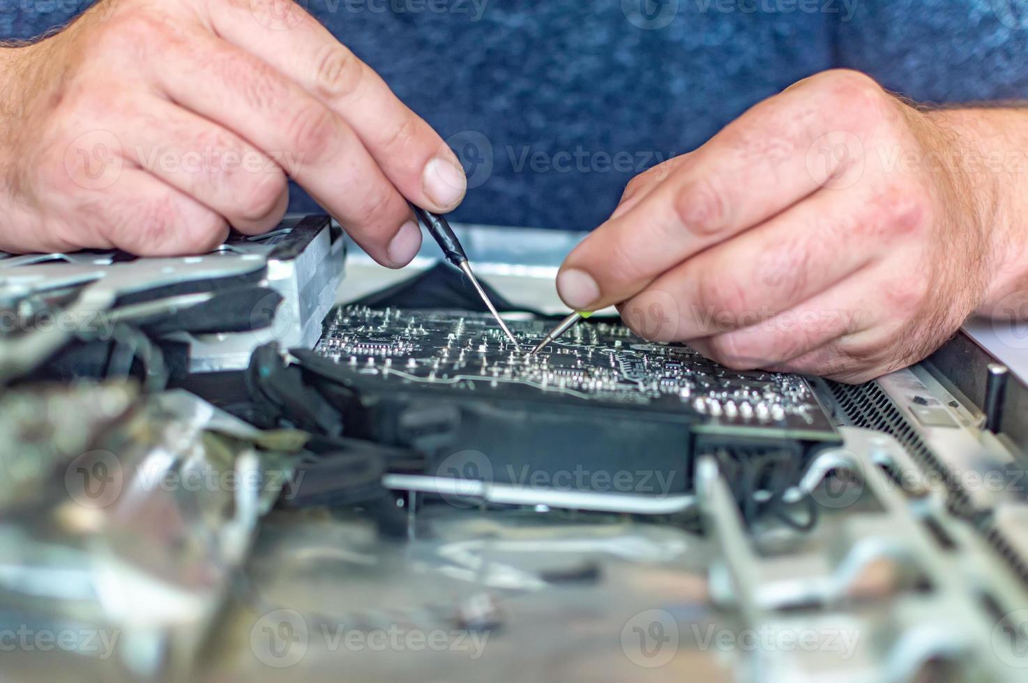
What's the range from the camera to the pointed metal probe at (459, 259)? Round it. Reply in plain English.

The estimated depth of the pointed metal probe at (459, 259) from the camera is 30 cm.

